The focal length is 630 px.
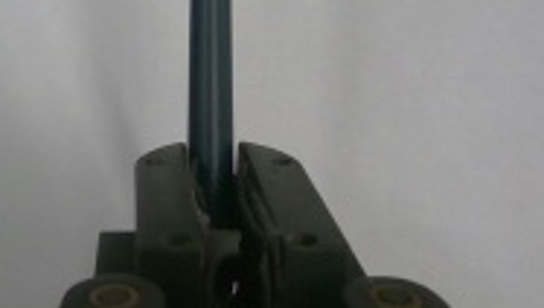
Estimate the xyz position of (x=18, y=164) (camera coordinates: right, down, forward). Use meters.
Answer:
(-0.064, 0.003, 0.153)

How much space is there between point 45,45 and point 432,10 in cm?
10.1

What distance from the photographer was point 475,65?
174mm

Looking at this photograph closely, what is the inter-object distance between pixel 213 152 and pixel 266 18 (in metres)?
0.078

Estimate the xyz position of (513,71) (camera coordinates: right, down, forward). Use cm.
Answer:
(6.0, -2.1, 17.6)

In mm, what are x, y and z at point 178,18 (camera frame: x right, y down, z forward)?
(-25, -35, 164)

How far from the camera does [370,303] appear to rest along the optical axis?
0.073 meters

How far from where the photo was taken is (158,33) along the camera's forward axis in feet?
0.534

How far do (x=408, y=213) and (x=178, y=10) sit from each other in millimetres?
78

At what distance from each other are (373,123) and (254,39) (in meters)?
0.037

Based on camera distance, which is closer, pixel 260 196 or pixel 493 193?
pixel 260 196

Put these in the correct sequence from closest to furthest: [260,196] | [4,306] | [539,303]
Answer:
1. [260,196]
2. [4,306]
3. [539,303]

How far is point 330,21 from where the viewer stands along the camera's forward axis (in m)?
0.170

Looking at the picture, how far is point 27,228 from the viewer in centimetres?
15.1

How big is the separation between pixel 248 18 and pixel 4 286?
0.304 ft

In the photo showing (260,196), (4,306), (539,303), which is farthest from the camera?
(539,303)

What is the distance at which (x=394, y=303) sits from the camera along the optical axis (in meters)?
0.074

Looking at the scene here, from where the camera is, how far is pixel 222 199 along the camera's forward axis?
97 millimetres

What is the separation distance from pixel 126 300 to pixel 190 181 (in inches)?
1.07

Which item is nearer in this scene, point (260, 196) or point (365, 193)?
point (260, 196)

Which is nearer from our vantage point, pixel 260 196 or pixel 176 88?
pixel 260 196

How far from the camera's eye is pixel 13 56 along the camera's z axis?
156 mm

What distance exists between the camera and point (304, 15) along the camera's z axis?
0.169 m
